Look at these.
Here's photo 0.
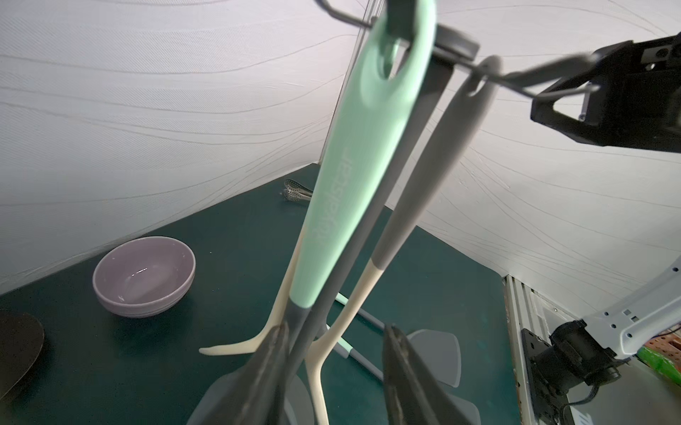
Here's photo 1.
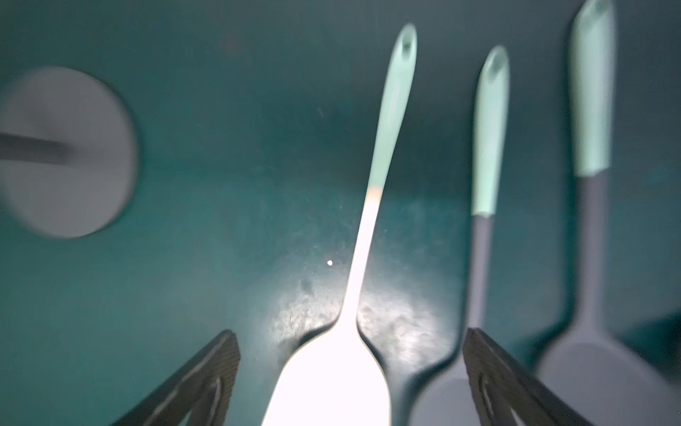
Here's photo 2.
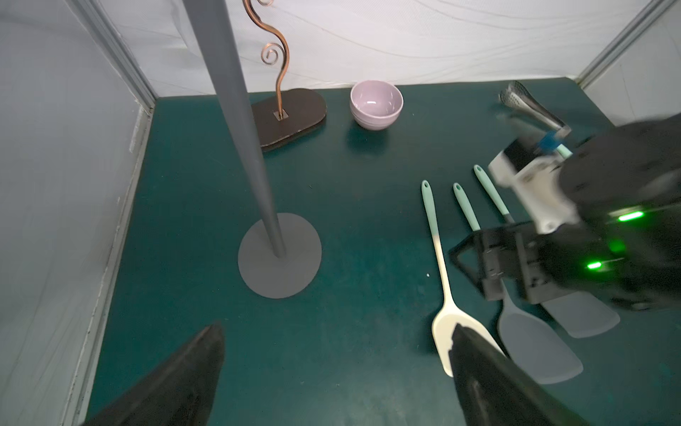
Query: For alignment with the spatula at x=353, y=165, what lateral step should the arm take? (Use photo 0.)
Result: right: 5mm
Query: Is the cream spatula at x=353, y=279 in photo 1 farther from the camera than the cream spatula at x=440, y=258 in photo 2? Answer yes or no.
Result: no
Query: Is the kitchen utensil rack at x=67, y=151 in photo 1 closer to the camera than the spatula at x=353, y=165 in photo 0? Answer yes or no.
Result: no
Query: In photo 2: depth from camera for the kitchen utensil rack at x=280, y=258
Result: approx. 400mm
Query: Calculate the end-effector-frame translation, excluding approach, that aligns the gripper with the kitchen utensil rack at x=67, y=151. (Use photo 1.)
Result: left: 260mm / up: 33mm
